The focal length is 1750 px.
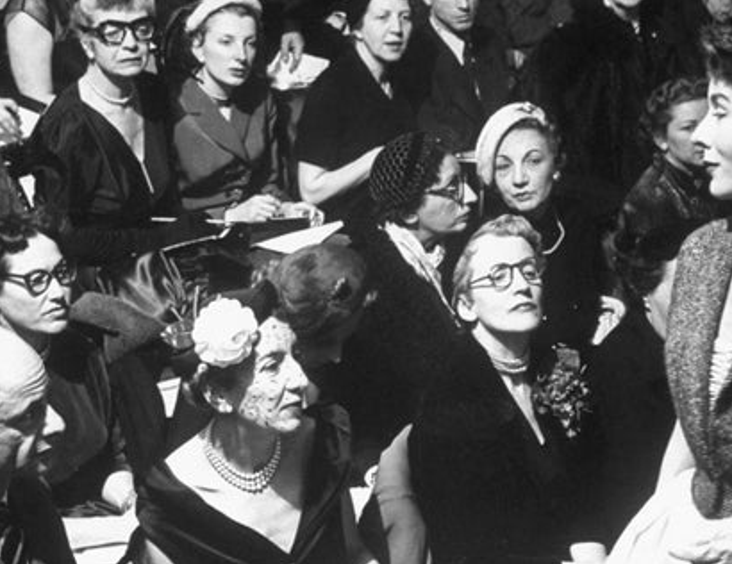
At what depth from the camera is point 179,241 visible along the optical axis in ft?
11.7

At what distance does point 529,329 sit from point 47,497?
3.24 feet

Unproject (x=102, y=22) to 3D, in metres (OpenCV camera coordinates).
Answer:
(-0.54, -0.53, 3.58)

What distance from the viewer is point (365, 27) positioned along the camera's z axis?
156 inches

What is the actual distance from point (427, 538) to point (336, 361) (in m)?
0.40

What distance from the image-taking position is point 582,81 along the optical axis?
3.88 metres

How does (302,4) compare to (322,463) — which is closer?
(322,463)

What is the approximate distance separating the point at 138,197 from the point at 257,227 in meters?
0.26

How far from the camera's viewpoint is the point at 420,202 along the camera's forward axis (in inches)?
148

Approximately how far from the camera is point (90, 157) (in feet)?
11.6

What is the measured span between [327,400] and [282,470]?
286 mm

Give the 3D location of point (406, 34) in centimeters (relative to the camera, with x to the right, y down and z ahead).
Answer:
(9, -56, 398)

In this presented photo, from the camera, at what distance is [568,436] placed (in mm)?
3509

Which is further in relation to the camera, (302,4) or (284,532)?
(302,4)

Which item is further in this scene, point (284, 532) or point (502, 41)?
point (502, 41)

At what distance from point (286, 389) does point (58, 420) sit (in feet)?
1.57

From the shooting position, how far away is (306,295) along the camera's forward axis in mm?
3574

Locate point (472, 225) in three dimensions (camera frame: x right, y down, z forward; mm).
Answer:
(231, -122, 3808)

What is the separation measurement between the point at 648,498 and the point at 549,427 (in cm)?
25

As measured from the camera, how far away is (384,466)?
3481 mm

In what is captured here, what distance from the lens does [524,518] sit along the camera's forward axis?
137 inches
